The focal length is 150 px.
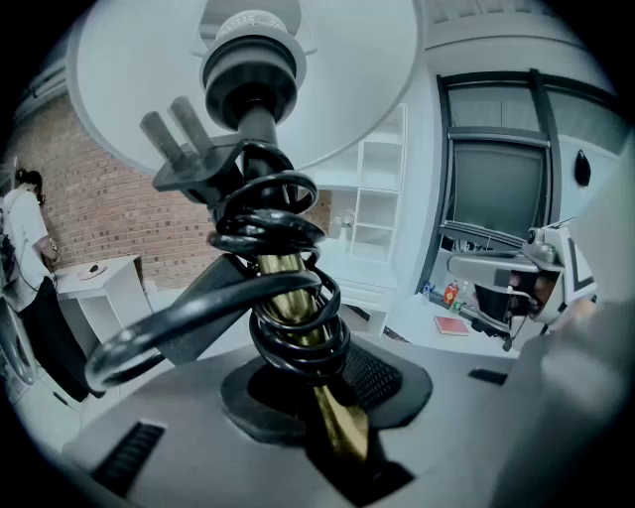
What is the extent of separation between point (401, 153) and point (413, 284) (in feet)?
3.43

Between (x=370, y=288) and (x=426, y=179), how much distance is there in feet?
2.84

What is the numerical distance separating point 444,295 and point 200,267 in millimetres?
2237

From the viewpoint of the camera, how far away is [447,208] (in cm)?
97.8

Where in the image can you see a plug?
(193, 164)

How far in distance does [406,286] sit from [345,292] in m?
0.65

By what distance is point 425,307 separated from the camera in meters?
1.10

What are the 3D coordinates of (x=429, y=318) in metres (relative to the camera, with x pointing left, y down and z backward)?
(-0.850, 0.490, -0.970)

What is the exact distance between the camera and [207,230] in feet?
3.71

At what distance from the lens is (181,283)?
1086 mm

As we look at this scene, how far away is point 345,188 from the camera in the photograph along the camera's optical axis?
1024mm

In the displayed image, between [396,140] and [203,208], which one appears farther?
[203,208]

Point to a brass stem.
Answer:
(295, 307)

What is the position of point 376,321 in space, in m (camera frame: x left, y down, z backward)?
(-0.361, 0.422, -0.884)

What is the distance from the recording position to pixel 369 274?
2.749 ft

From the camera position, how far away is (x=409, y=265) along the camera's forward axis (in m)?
1.06

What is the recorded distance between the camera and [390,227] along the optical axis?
0.94 metres

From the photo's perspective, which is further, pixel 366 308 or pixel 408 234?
pixel 408 234

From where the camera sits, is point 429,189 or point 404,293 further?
point 404,293
